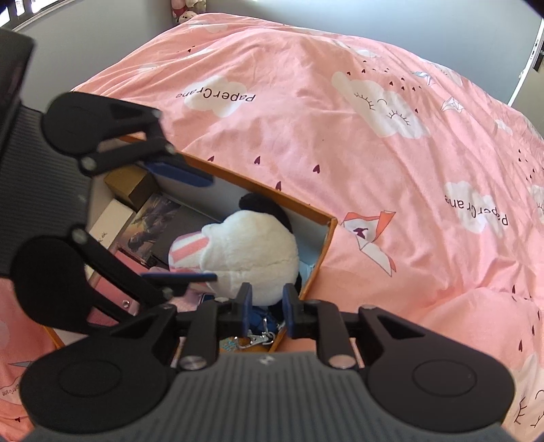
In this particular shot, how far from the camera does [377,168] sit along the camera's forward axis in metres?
0.37

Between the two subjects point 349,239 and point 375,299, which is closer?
point 375,299

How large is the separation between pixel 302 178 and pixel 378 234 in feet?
0.42

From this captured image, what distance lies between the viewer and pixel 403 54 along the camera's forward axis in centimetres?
67.5

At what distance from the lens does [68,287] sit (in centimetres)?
9.1

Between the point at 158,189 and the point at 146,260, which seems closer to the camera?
the point at 146,260

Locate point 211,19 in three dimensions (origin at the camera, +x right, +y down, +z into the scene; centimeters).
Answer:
(-22.6, -81.6, 72.4)

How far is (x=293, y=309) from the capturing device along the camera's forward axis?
0.11 metres

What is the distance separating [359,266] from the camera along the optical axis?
0.25m

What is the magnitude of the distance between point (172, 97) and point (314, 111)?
0.29m

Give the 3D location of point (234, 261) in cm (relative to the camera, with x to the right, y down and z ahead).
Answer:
(-2.6, 2.5, 18.9)

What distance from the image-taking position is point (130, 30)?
1140mm

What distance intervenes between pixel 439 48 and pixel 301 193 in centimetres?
168.8

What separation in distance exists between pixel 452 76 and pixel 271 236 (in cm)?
99.0

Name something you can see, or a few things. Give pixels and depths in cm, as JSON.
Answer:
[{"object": "orange-rimmed cardboard box", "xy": [326, 223], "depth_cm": 19.8}, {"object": "pink cloud-print bedspread", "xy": [374, 143], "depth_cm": 39.8}]

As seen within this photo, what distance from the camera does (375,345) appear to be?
0.07 meters

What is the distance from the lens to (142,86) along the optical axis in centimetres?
45.1

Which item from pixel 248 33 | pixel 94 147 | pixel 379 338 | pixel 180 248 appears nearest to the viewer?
pixel 379 338
